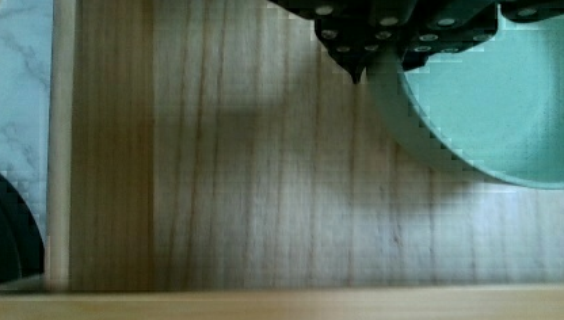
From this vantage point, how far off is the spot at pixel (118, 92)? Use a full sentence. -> Judging by eye, the spot at pixel (118, 92) is 0.192 m from the camera.
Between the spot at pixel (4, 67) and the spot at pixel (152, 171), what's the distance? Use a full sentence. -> The 3D distance between the spot at pixel (4, 67) and the spot at pixel (152, 171) comes to 0.137 m.
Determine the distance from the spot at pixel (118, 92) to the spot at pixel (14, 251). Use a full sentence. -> The spot at pixel (14, 251) lies at a distance from the spot at pixel (118, 92) of about 0.123 m.
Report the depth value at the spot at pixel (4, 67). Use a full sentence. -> In camera coordinates, the spot at pixel (4, 67) has a depth of 0.275 m.
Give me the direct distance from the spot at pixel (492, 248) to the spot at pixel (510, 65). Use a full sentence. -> Going straight from the spot at pixel (492, 248) to the spot at pixel (510, 65) covers 0.094 m.
